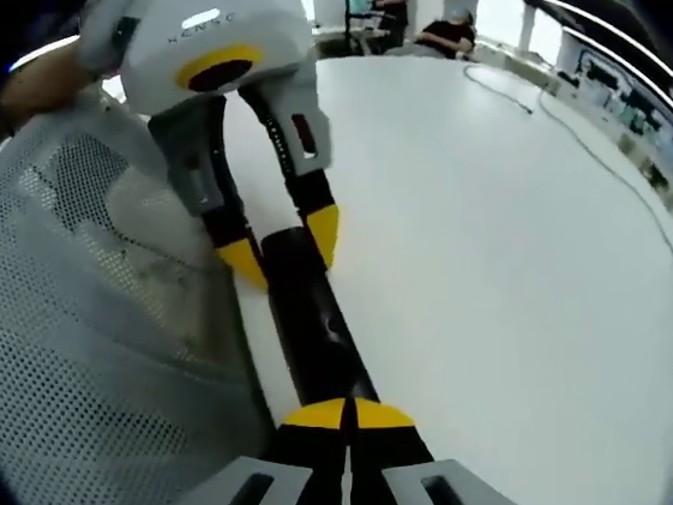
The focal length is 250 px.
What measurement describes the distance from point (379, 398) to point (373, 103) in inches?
15.68

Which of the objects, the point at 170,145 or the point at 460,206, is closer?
the point at 170,145

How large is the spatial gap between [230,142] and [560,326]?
1.418ft

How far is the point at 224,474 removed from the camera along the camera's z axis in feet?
0.14

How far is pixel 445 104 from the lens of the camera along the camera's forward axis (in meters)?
0.36

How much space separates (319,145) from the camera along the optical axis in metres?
0.13

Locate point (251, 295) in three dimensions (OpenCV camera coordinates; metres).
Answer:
(-0.062, 0.031, 0.176)

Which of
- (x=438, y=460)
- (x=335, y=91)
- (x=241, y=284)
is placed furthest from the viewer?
(x=335, y=91)

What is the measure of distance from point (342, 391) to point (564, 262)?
23.2cm

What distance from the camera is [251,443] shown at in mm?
119

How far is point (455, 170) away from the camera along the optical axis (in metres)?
0.24

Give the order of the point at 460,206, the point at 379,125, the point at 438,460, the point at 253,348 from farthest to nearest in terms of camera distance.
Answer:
the point at 379,125
the point at 460,206
the point at 253,348
the point at 438,460

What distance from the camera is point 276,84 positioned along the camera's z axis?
105mm

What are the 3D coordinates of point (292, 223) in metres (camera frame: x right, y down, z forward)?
(-0.038, -0.025, 0.213)

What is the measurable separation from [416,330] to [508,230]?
5.30 inches

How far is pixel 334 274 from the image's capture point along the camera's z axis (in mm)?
182

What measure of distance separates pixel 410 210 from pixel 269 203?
129 millimetres

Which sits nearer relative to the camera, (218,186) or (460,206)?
(218,186)

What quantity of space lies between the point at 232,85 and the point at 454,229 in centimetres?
19.1

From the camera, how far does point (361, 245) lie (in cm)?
19.4

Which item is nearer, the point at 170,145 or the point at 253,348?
the point at 170,145

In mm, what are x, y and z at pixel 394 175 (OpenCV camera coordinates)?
(57, -78, 241)

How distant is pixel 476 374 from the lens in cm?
13.0
